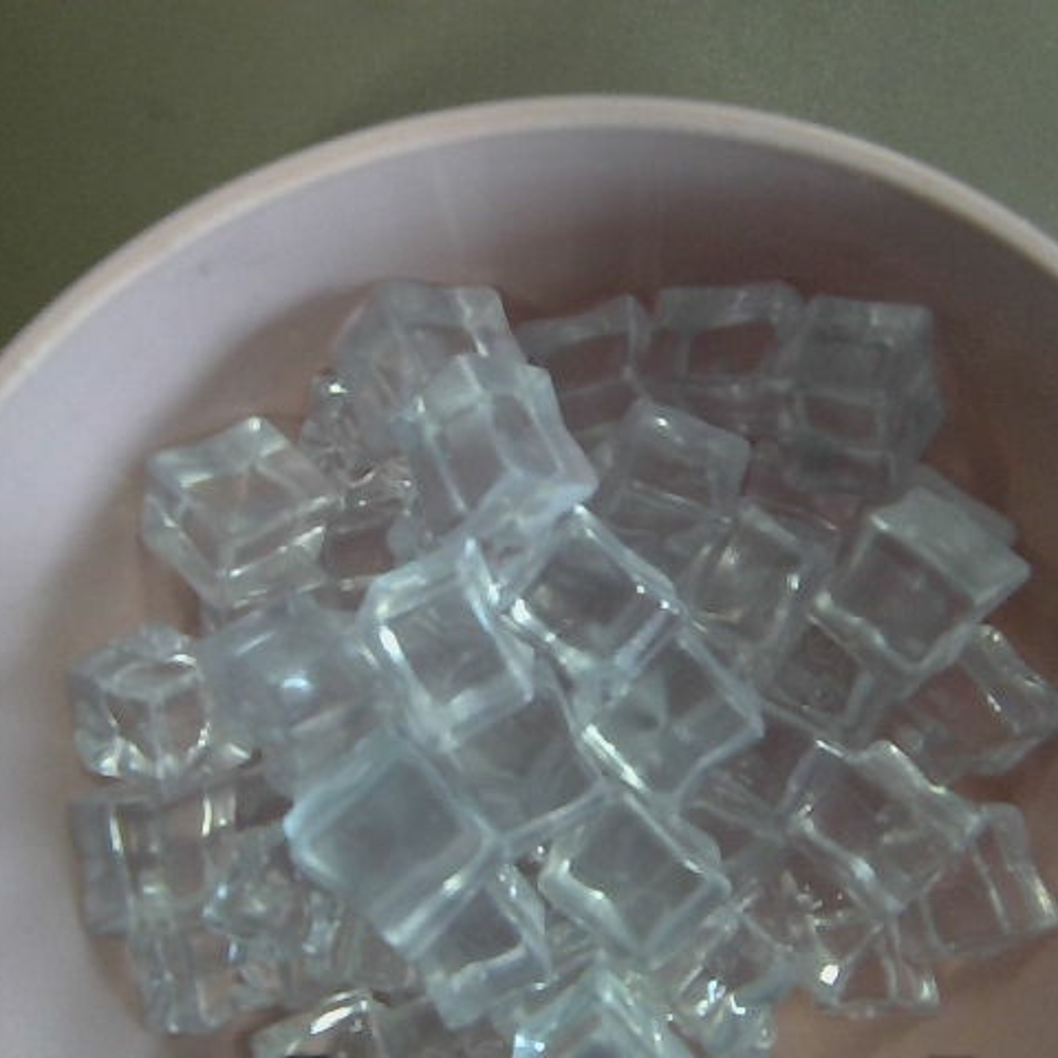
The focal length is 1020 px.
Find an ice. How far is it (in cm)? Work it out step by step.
Pixel: (239, 501)
Edge pixels: (153, 550), (332, 481)
Apparent span = √((332 − 153)² + (550 − 481)²) = 192 px
True span ≈ 3.2 cm
Distance = focal length × true span / apparent span = 1020 × 3.2 / 192 = 17.0 cm
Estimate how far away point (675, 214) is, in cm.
14.3
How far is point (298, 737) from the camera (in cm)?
16.7
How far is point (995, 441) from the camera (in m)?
0.167
